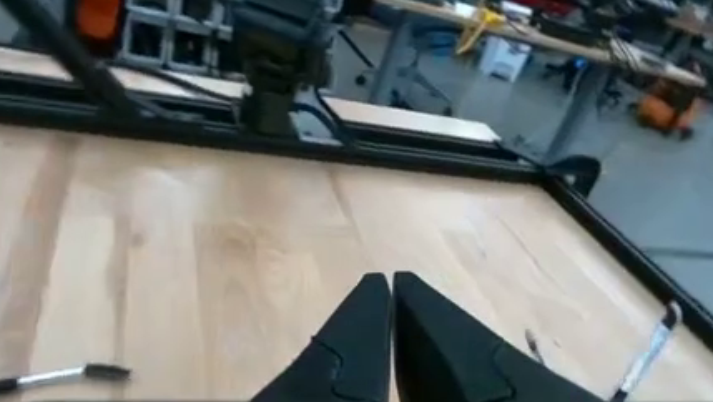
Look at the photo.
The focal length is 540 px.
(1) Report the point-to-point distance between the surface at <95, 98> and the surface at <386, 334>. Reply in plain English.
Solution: The surface at <95, 98> and the surface at <386, 334> sit about 48.7cm from each other.
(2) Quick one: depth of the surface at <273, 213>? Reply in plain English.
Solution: The estimated depth of the surface at <273, 213> from the camera is 46.5cm.
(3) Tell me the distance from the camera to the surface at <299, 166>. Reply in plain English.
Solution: The surface at <299, 166> appears at a camera distance of 54.8cm.
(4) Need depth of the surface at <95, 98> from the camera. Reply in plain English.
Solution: The camera sees the surface at <95, 98> at a depth of 48.2cm.
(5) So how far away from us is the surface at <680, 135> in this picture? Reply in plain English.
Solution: The surface at <680, 135> lies at roughly 475.4cm from the camera.
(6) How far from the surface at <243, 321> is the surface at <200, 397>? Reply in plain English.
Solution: The segment joining the surface at <200, 397> and the surface at <243, 321> has a length of 6.6cm.
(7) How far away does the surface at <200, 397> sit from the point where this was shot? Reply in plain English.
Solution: Looking through the camera, the surface at <200, 397> is about 29.3cm away.
